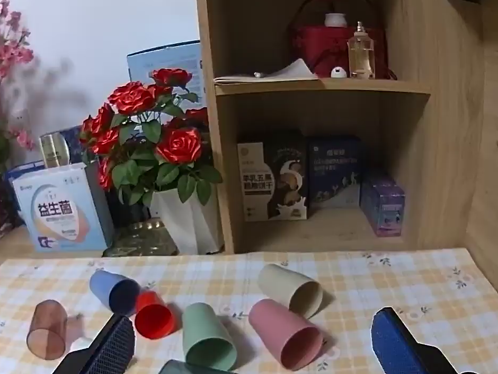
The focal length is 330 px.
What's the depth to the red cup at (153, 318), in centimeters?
About 51 centimeters.

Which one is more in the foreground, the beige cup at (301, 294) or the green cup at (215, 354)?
The green cup, it seems.

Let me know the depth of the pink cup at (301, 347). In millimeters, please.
The depth is 445 millimeters.

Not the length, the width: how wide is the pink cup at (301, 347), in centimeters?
6 centimeters or so.

